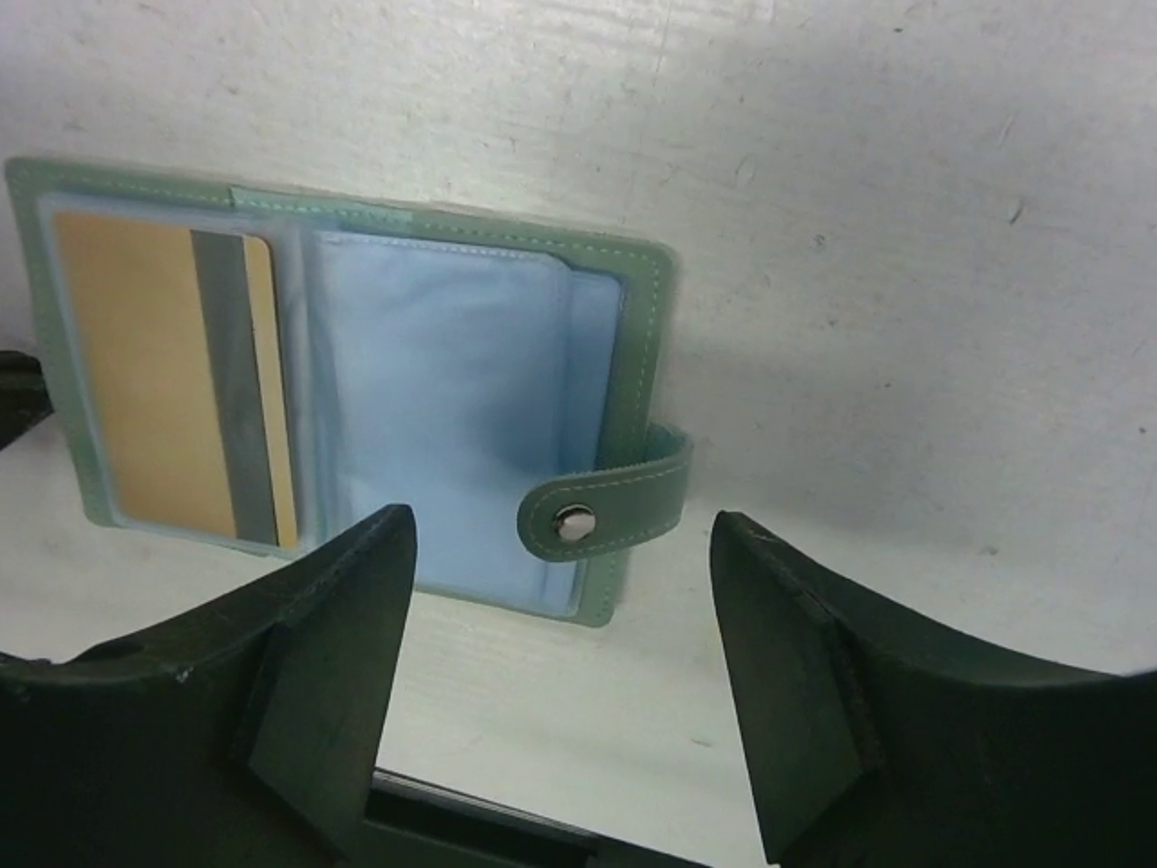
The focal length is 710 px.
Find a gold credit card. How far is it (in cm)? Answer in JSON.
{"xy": [174, 308], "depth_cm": 17.4}
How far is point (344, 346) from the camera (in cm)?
17.7
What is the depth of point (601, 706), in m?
0.216
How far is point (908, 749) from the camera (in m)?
0.062
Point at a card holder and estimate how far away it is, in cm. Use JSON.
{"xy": [275, 366], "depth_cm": 18.1}
